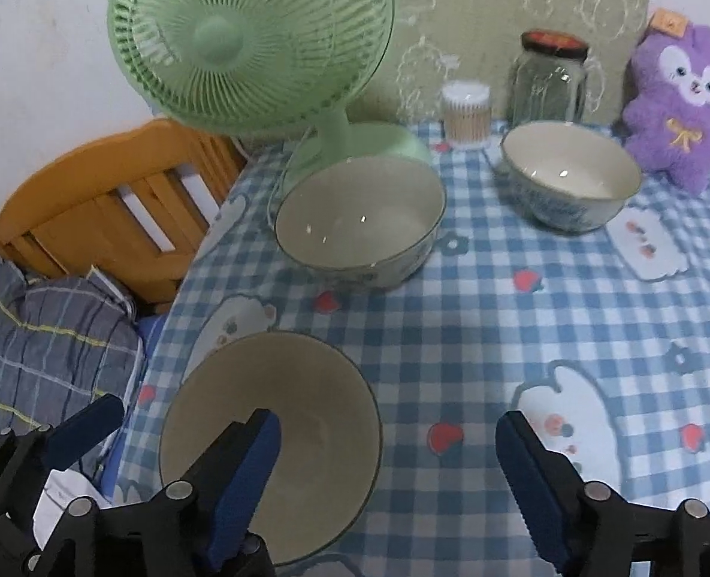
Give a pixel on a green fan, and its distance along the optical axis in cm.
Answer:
[253, 23], 17.5 cm

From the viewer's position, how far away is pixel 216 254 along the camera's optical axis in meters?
0.37

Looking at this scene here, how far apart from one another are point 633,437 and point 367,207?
0.874 ft

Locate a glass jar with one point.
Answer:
(550, 77)

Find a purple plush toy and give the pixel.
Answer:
[679,101]

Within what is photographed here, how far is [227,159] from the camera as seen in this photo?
485mm

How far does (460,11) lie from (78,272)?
98.5 cm

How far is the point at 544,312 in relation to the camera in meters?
0.25

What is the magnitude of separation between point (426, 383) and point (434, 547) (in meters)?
0.11

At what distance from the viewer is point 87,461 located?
550mm

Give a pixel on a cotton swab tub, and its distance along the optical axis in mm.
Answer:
(467, 116), 353 mm

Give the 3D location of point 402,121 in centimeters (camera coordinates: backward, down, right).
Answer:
(-44.9, -22.1, 5.8)

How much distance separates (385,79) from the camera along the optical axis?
0.41 meters

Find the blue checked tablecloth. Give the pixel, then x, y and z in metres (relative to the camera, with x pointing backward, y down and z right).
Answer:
(541, 329), at (-0.242, 0.028, 0.134)

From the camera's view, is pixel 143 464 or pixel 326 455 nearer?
pixel 326 455

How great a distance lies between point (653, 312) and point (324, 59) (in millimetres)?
306

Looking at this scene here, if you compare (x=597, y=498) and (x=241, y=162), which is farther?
(x=241, y=162)

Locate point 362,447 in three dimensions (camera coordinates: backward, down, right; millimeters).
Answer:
(-164, 75, 3)

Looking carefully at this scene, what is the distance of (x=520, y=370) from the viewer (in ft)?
0.74

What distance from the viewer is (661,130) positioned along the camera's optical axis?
0.27 metres

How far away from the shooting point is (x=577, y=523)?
0.186ft

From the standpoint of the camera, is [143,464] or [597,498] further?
[143,464]
